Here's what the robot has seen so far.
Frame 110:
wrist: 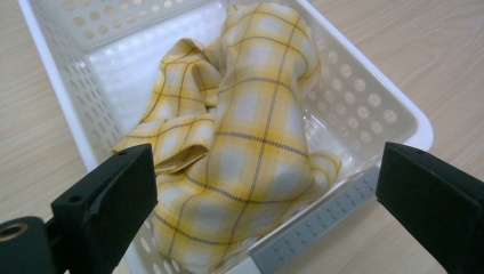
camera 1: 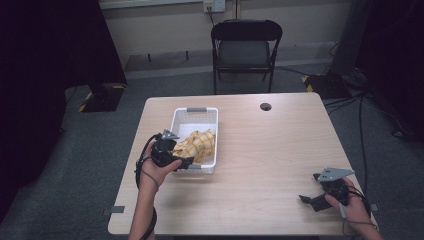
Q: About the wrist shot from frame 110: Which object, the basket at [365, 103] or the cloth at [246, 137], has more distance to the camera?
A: basket
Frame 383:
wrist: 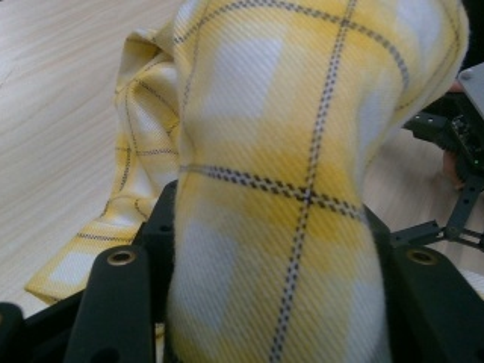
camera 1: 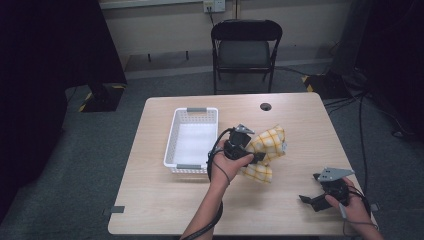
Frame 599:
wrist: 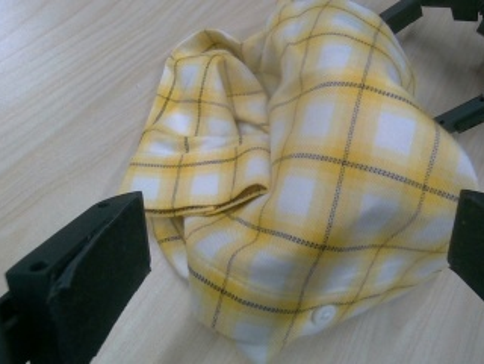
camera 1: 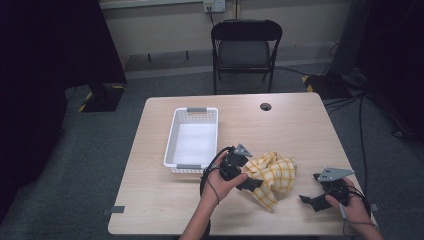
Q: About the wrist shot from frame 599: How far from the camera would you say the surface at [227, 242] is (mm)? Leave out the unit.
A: 129
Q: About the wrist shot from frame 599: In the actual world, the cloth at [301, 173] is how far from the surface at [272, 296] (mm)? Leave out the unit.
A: 46
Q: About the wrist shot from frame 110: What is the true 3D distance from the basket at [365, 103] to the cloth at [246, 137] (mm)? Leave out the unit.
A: 100
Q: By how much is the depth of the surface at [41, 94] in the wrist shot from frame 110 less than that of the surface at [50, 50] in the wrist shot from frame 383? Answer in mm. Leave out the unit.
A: 42
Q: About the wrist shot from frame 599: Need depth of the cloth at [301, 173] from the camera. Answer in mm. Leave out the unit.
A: 116
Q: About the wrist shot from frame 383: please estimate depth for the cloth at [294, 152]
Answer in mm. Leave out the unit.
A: 60
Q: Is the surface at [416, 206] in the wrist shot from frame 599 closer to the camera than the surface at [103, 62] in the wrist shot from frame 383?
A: yes
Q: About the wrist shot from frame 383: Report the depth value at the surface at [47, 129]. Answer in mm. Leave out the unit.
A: 232
